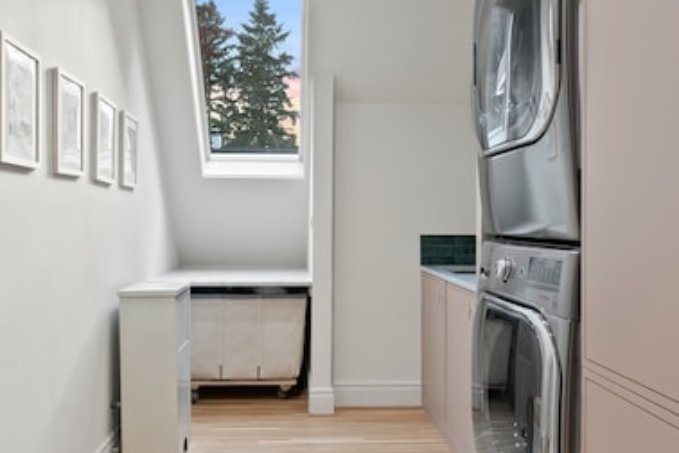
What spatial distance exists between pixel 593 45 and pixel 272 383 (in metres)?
3.42

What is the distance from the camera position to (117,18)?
3369 millimetres

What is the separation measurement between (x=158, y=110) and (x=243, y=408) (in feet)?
6.64

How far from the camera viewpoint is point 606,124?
1261 mm

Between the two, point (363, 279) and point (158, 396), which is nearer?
point (158, 396)

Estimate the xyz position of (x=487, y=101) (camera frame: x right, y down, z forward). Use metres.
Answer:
(0.42, -0.36, 1.91)

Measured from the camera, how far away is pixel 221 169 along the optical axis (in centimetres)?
481

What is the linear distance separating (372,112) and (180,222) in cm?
179

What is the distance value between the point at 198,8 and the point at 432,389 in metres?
2.73

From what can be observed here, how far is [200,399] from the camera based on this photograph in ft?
14.1

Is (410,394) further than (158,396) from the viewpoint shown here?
Yes

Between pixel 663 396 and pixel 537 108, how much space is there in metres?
0.71

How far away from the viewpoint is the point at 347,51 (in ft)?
13.5

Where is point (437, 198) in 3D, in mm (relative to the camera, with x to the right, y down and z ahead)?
(605, -175, 4177)

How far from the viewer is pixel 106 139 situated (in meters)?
3.10

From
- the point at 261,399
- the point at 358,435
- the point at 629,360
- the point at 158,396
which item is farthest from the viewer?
the point at 261,399

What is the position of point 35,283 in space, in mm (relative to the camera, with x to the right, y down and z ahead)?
(-1030, 191, 2191)

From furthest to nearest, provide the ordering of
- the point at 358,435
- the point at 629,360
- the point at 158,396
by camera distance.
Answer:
the point at 358,435, the point at 158,396, the point at 629,360

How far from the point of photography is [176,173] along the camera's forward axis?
4711 millimetres

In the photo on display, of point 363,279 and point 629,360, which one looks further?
point 363,279

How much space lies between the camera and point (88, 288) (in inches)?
110

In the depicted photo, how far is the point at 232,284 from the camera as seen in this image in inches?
165

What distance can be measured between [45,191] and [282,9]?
2411mm
